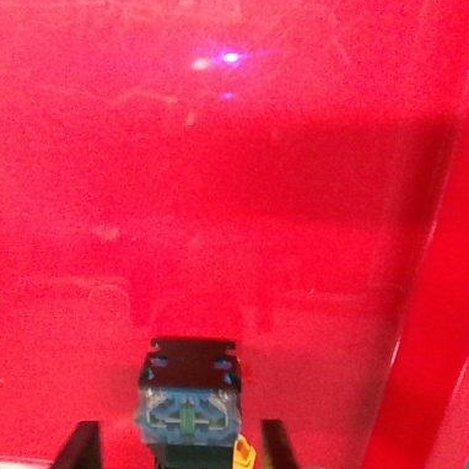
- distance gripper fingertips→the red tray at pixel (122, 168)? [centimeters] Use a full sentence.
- The straight-line distance between the gripper tips and the red tray at pixel (122, 168) is 10.1 cm.
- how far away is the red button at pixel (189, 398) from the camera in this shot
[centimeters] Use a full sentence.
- The red button at pixel (189, 398) has a depth from the camera of 14.9 cm.
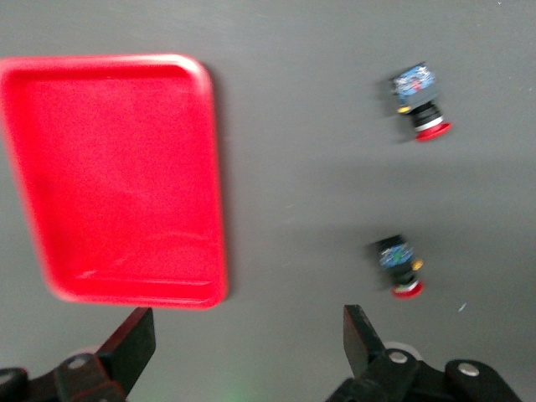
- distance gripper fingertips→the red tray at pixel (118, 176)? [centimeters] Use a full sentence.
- The straight-line distance between the gripper tips and the red tray is 34.4 cm.
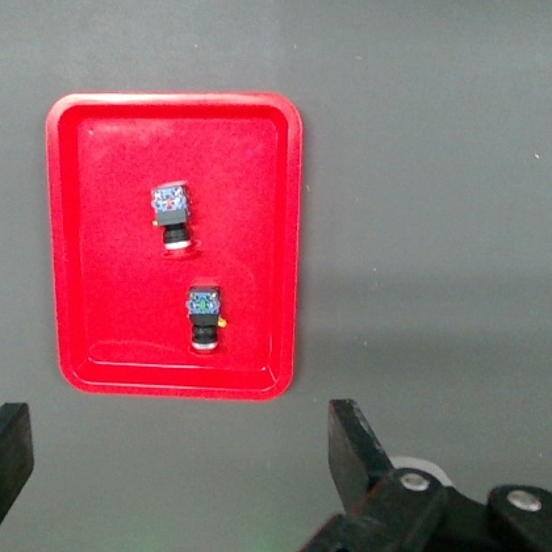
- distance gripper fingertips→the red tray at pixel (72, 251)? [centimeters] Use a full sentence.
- The straight-line distance between the gripper tips and the red tray at pixel (72, 251) is 43.0 cm.
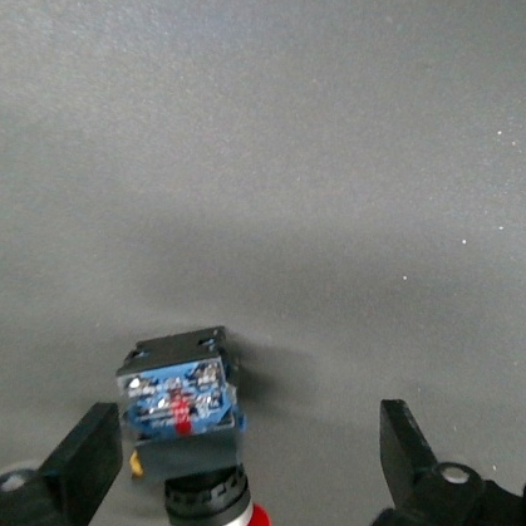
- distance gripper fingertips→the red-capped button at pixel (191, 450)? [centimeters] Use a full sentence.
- The straight-line distance between the gripper tips and the red-capped button at pixel (191, 450) is 2.4 cm.
